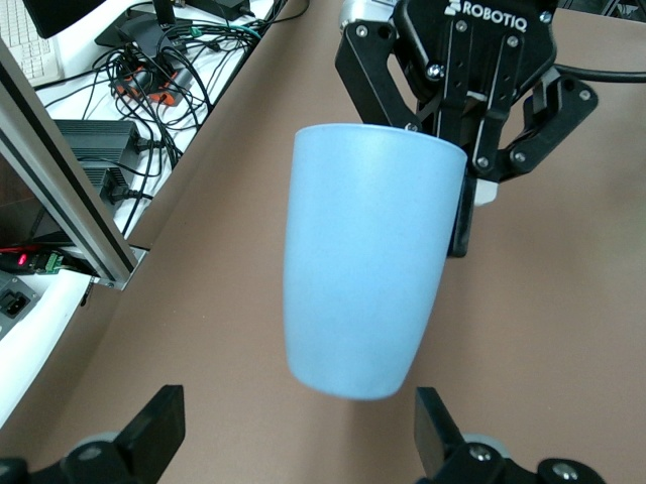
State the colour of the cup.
The cup is light blue.

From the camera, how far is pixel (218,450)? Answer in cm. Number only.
44.9

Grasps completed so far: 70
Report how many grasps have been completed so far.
So far, 70 grasps have been completed.

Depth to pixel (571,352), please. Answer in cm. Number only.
54.9

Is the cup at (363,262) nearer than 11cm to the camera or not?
No.

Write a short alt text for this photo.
A robot gripper holds a cup above a plain brown surface, with tangled cables off to one side.

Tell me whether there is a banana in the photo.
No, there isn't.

